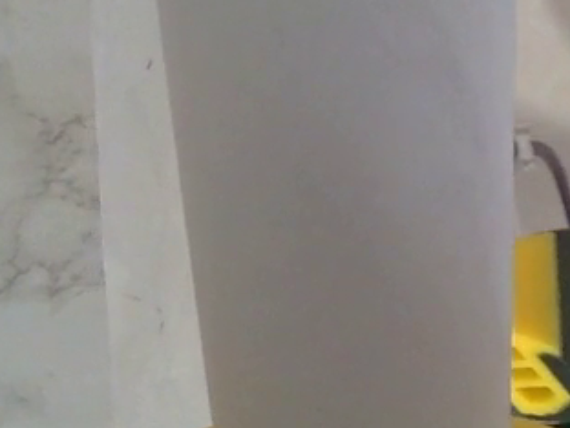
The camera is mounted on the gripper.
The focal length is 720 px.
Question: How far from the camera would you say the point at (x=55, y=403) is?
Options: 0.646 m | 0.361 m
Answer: 0.361 m

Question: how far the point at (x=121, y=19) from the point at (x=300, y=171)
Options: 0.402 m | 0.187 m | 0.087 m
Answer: 0.402 m

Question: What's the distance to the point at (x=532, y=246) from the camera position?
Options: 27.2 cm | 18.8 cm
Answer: 18.8 cm

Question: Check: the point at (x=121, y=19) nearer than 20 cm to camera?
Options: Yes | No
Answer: No

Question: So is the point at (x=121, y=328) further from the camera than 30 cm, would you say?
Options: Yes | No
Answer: Yes

